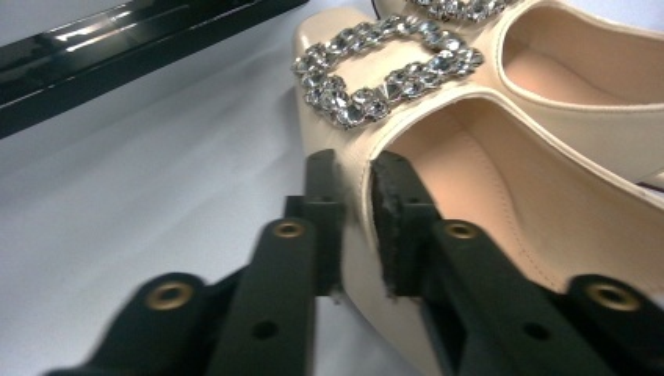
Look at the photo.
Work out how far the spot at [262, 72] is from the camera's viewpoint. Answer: It's roughly 16.2 cm from the lens.
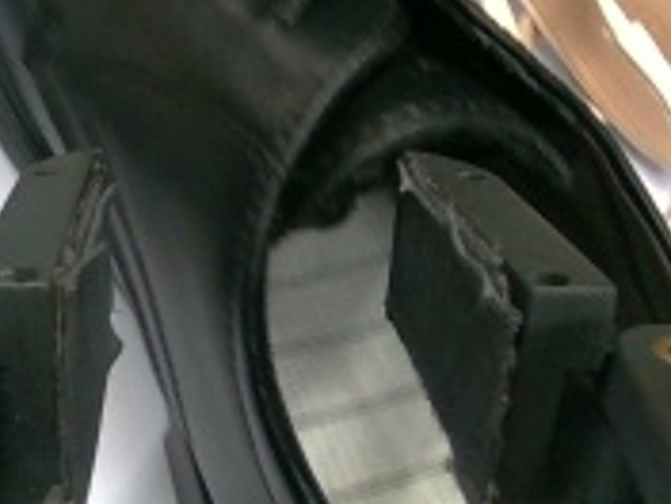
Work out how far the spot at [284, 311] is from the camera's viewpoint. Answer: It's roughly 20.4 cm from the lens.
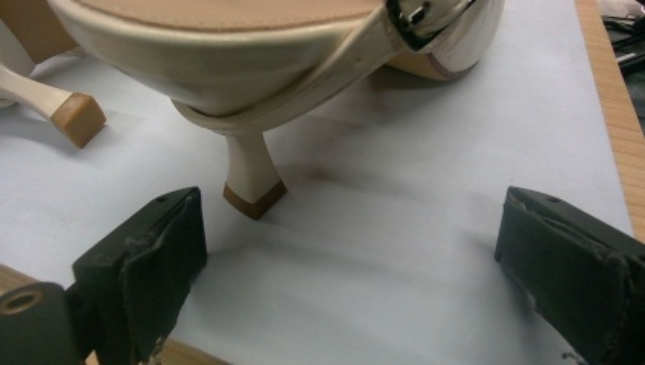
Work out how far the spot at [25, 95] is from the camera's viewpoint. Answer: It's roughly 11.0 cm from the lens.
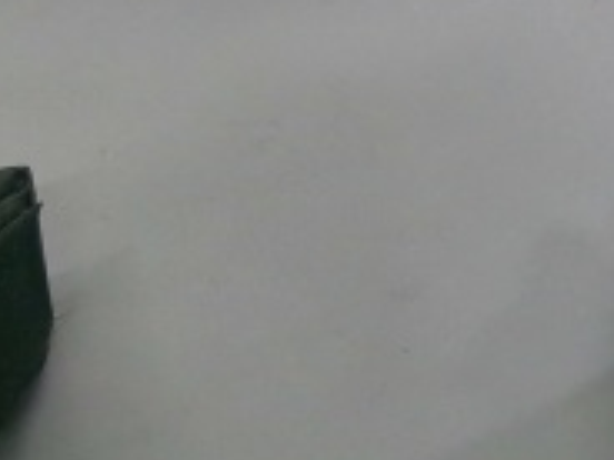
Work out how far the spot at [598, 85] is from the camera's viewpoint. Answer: It's roughly 12.6 cm from the lens.
